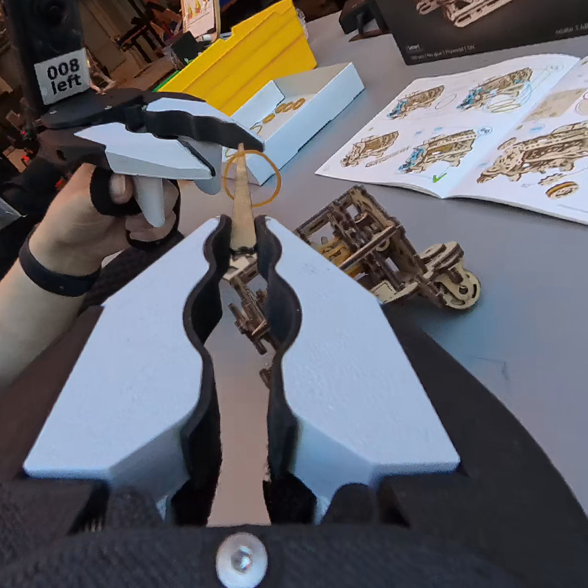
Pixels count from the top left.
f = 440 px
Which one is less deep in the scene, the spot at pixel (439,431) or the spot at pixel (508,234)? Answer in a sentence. Between the spot at pixel (439,431) and the spot at pixel (508,234), the one closer to the camera is the spot at pixel (439,431).
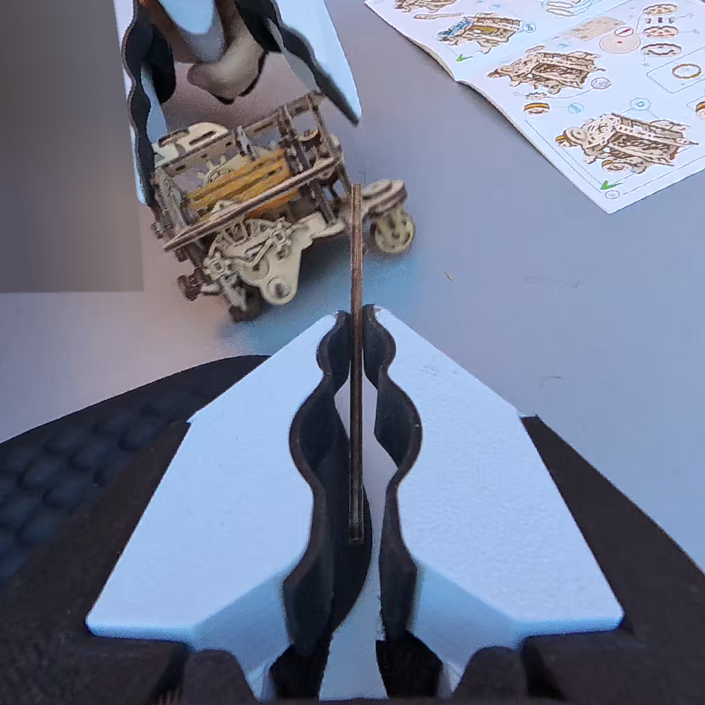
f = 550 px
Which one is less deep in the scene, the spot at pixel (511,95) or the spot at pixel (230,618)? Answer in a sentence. Between the spot at pixel (511,95) and the spot at pixel (230,618), the one closer to the camera is the spot at pixel (230,618).
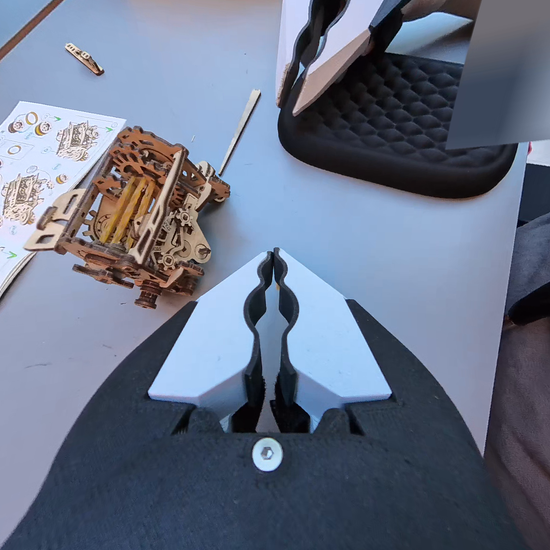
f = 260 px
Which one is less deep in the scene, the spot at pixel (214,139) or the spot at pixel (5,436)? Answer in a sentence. Between the spot at pixel (214,139) and the spot at pixel (5,436), the one closer to the camera is the spot at pixel (5,436).
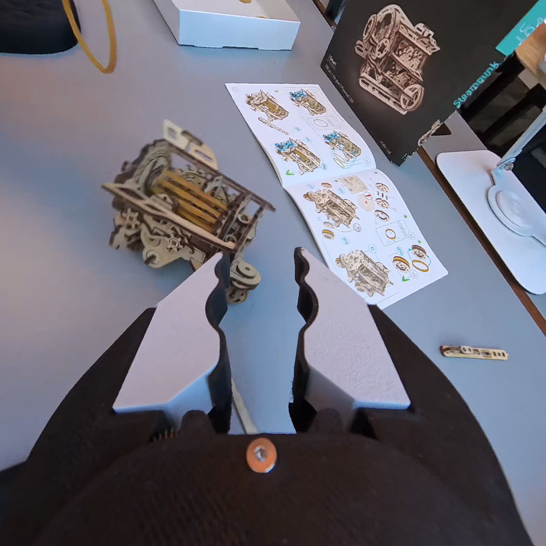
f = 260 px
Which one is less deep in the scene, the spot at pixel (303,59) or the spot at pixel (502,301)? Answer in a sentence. Between the spot at pixel (303,59) and the spot at pixel (502,301), the one closer to the camera is the spot at pixel (502,301).
